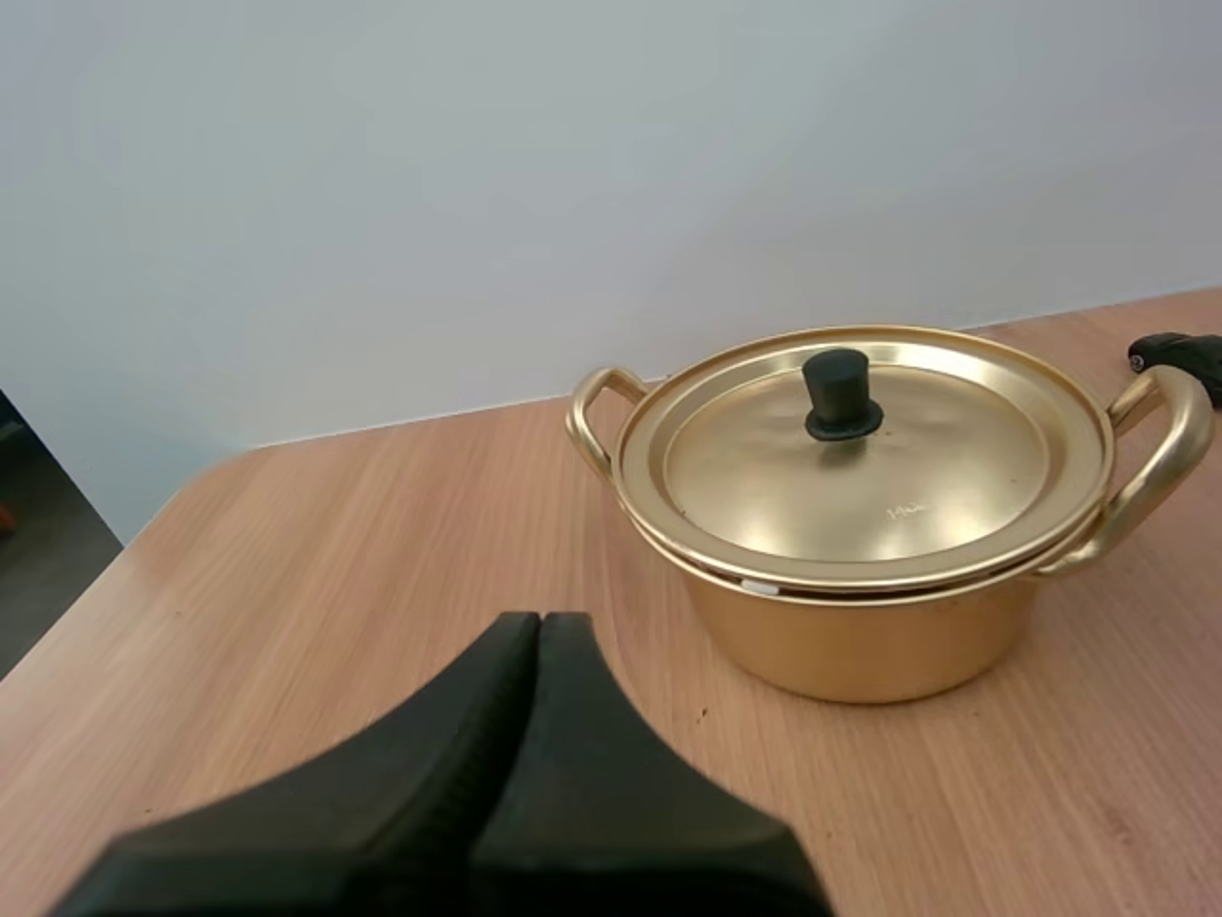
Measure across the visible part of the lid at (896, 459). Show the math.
True span ≈ 16.0 cm
Edges: (619, 459), (1112, 459)
Span in pixels = 1112 - 619 = 493 px
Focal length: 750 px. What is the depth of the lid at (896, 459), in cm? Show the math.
Distance = focal length × true span / span in pixels = 750 × 16.0 / 493 = 24.3 cm
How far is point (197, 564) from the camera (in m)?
0.41
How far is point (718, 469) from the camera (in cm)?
26.6
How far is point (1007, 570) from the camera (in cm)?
20.3
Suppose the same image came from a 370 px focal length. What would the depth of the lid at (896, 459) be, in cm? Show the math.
Distance = focal length × true span / span in pixels = 370 × 16.0 / 493 = 12.0 cm
